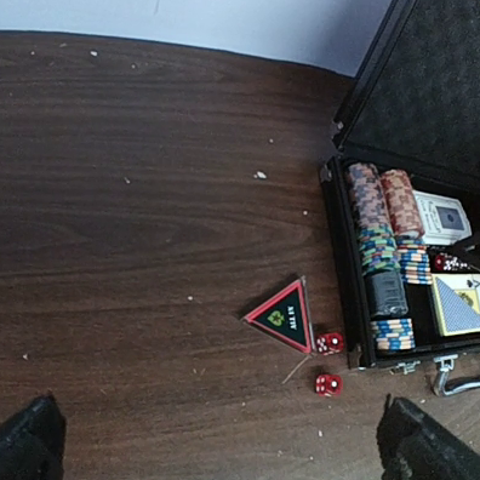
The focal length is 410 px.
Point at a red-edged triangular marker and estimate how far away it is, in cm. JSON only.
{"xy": [281, 316], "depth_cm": 32.0}
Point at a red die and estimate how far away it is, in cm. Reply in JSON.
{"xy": [326, 384], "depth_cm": 30.2}
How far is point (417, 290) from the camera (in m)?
0.356
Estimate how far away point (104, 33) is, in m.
0.416
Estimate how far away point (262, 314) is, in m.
0.317
